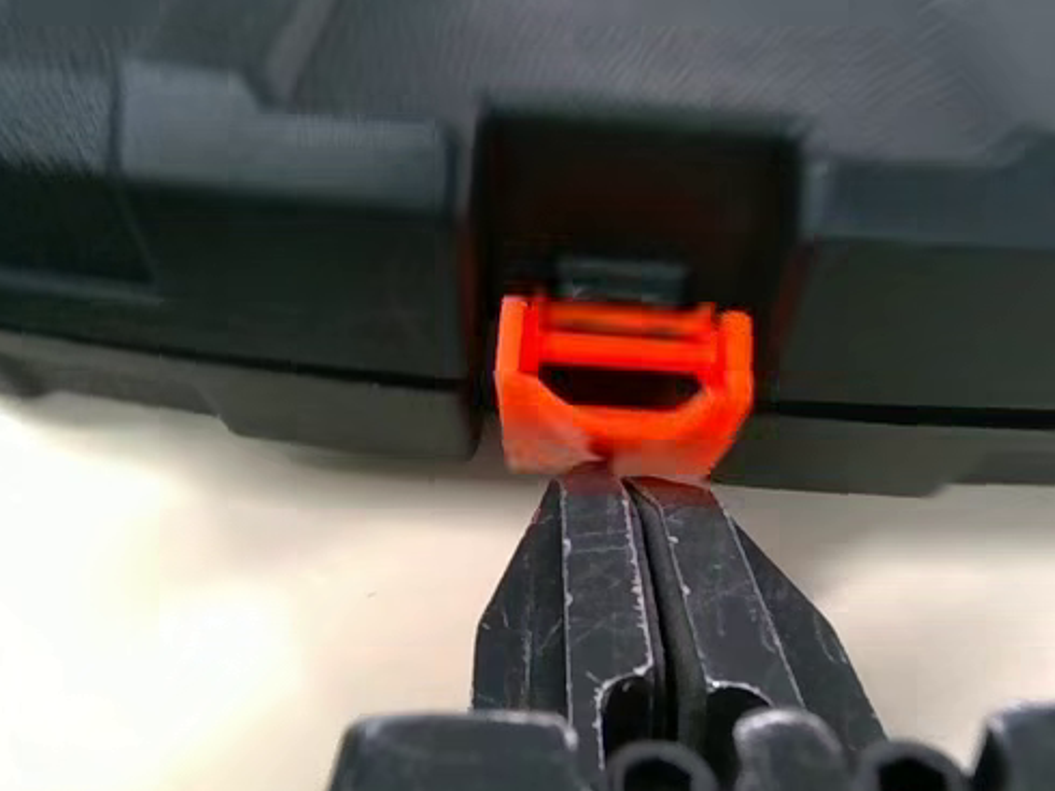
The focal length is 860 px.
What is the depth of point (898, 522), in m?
0.136
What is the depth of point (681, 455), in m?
0.094
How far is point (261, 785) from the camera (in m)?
0.114
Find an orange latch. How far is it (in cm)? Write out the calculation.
Position in the image: (638, 389)
Endpoints: (497, 381), (753, 393)
Span in the image = √((753 − 497)² + (393 − 381)²) = 256 px
Actual span ≈ 2.9 cm
Distance from the camera = focal length × actual span ÷ span in the image = 860 × 2.9 ÷ 256 = 9.7 cm
